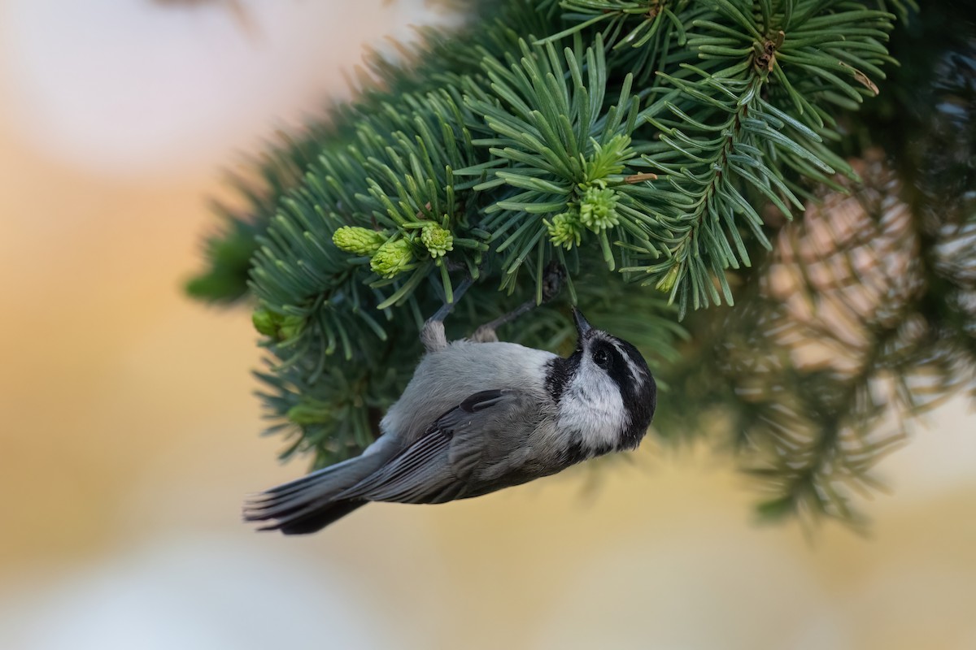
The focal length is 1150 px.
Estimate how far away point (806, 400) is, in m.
0.31
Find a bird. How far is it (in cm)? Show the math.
Pixel: (478, 425)
Edges: (244, 513), (645, 363)
Span in pixels = √((645 - 244)² + (513 - 363)²) = 428 px
Actual span ≈ 11.5 cm
Distance = focal length · actual span / span in pixels = 1150 · 11.5 / 428 = 30.9 cm
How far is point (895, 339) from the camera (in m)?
0.30
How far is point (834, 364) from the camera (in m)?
0.31
